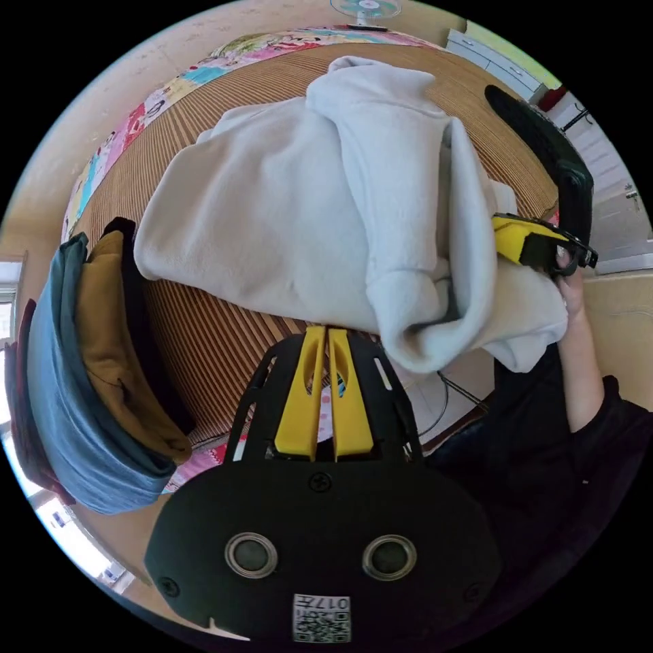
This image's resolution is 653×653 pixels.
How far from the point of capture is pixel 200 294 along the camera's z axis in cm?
18.2

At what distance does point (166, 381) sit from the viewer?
0.203 metres

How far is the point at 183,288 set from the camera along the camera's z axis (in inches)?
7.52

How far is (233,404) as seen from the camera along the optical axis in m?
0.195

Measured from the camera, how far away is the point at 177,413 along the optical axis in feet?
0.653

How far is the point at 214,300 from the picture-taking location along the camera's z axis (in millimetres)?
179

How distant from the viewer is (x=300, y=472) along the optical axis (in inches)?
1.89
